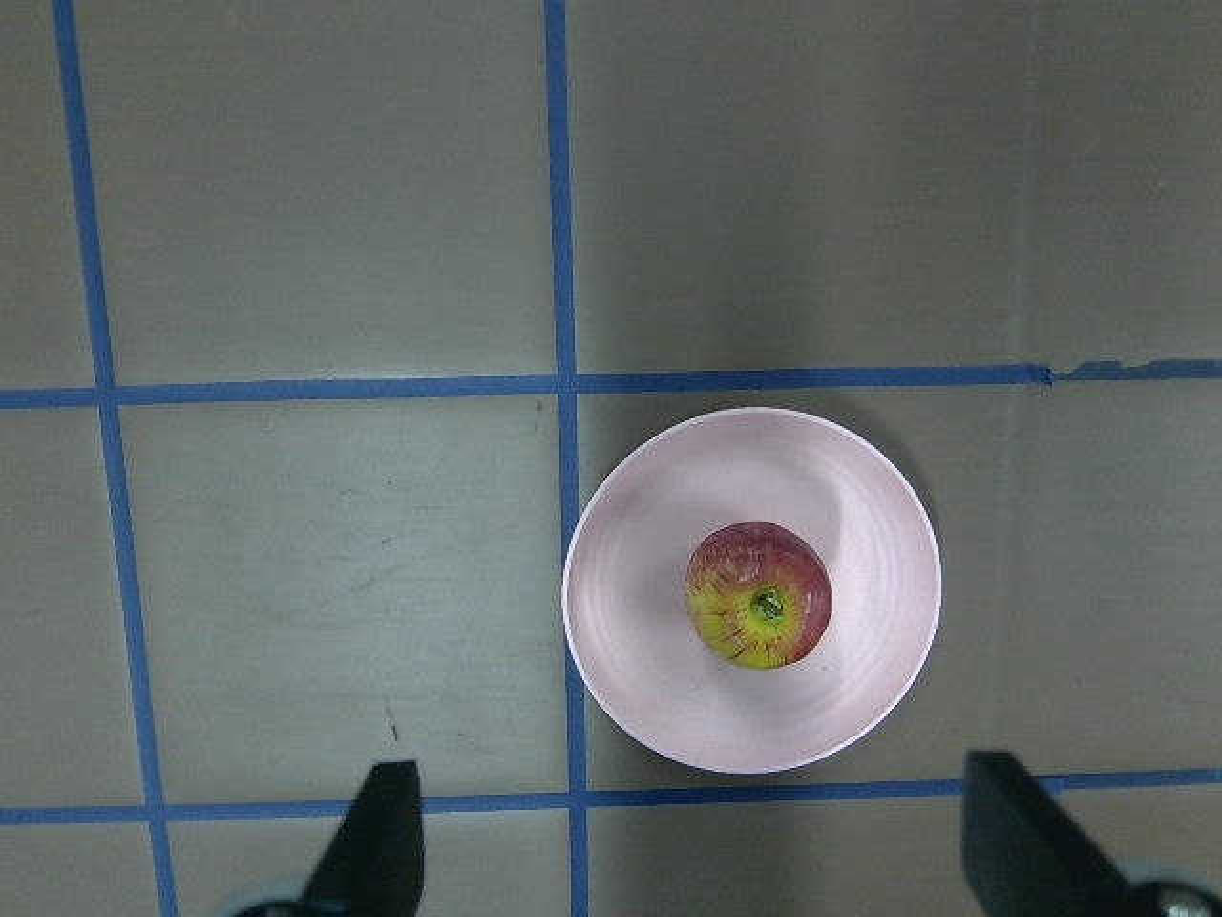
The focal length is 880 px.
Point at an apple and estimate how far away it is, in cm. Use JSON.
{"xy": [757, 581], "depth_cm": 41.6}
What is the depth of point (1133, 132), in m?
0.453
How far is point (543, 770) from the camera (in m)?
0.509
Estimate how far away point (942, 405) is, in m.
0.476
